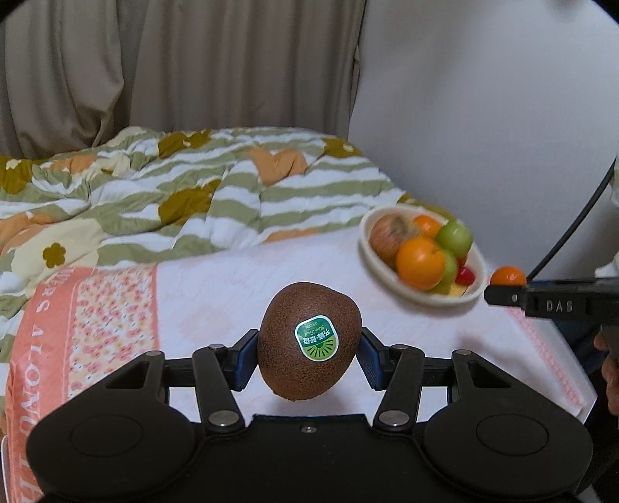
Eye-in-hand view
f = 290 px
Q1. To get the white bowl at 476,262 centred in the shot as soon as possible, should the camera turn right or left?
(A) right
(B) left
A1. A

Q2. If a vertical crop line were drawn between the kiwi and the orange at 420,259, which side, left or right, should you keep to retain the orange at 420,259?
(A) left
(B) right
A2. B

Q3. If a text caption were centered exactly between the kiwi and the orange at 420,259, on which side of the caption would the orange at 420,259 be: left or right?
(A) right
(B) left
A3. A

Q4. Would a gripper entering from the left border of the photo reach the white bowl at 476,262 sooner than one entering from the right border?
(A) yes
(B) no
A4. B

